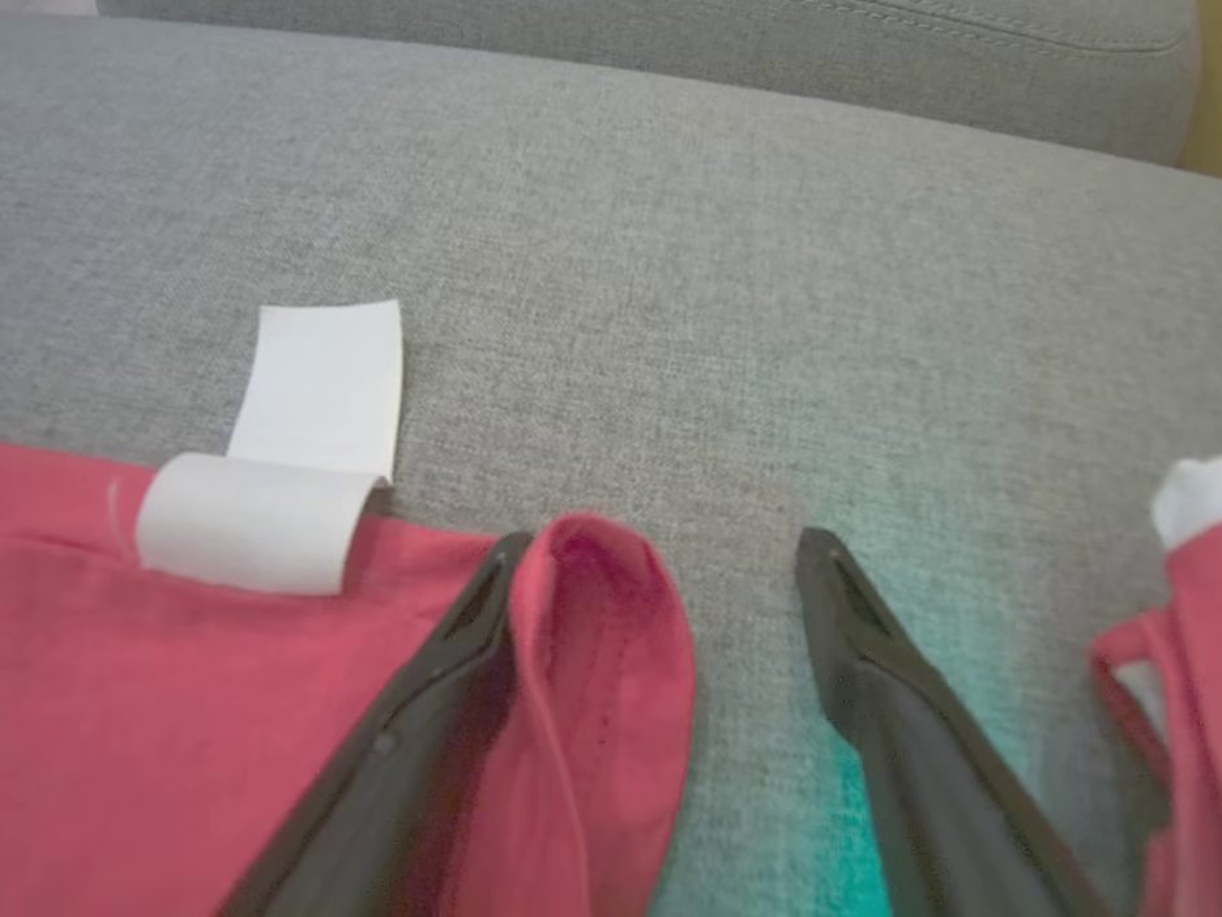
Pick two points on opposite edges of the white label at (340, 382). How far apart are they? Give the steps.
Physical span ~ 2.7 cm
Edge pixels: (250, 371), (402, 390)
Span in pixels = sqrt((402 - 250)**2 + (390 - 371)**2) = 153 px
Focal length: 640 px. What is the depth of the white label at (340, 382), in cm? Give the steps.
Depth = focal length * physical span / span in pixels = 640 * 2.7 / 153 = 11.3 cm
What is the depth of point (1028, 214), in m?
0.158
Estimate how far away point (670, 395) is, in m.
0.116
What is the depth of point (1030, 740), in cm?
9.4
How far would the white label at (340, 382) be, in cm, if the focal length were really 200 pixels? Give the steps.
Depth = focal length * physical span / span in pixels = 200 * 2.7 / 153 = 3.5 cm
